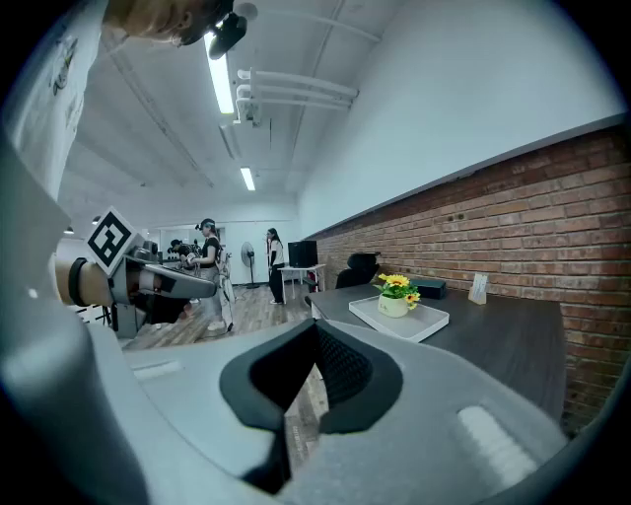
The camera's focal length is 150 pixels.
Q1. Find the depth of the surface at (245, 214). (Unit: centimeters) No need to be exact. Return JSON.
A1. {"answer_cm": 415}

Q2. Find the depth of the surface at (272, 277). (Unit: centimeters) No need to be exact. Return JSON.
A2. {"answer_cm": 274}

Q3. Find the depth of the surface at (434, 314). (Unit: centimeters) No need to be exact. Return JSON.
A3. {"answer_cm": 47}

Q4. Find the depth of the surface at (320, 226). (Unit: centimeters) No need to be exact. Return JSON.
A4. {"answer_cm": 266}

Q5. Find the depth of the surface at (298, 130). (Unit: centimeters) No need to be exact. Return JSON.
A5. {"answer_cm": 205}

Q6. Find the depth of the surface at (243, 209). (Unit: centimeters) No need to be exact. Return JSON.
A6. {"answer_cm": 413}

